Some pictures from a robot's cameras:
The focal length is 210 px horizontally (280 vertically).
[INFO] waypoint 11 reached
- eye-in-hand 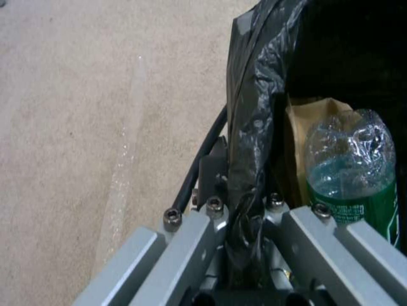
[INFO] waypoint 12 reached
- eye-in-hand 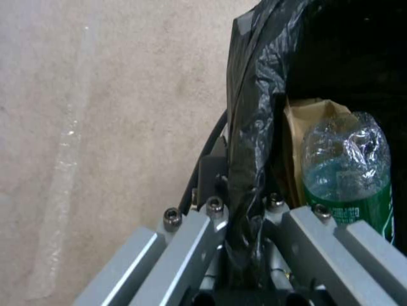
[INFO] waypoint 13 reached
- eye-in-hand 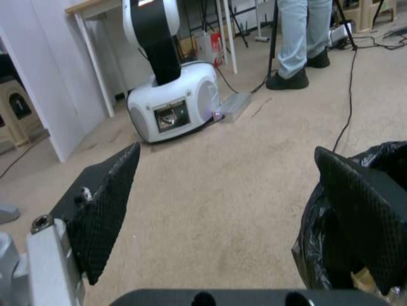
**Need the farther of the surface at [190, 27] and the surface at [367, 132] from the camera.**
the surface at [190, 27]

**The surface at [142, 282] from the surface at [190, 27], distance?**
3.306m

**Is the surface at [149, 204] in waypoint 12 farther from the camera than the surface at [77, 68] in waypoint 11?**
no

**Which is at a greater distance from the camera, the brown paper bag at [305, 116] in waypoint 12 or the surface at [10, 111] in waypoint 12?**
the surface at [10, 111] in waypoint 12

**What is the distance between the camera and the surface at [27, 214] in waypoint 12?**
0.421m

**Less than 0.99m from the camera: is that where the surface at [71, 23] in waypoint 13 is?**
no

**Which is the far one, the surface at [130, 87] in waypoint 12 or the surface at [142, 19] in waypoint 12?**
the surface at [142, 19] in waypoint 12

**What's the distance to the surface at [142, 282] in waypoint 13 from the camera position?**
0.537m

